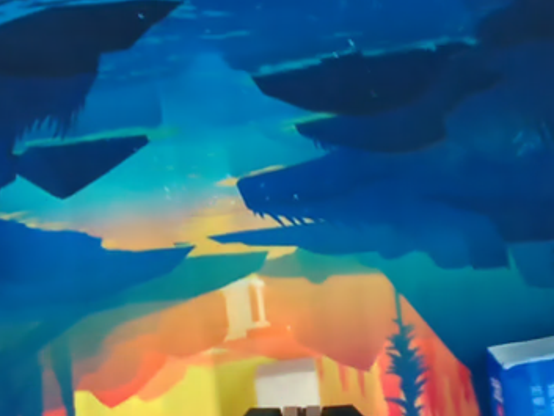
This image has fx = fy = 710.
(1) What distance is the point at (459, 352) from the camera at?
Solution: Maybe 36.3 cm.
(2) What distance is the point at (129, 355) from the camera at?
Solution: Maybe 36.0 cm.
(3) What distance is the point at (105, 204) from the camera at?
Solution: Maybe 35.9 cm.
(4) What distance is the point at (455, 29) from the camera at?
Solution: Maybe 36.0 cm.
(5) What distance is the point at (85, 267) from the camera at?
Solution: Maybe 36.0 cm.
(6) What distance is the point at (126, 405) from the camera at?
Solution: Maybe 36.1 cm.
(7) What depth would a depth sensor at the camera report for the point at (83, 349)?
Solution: The depth is 36.0 cm.
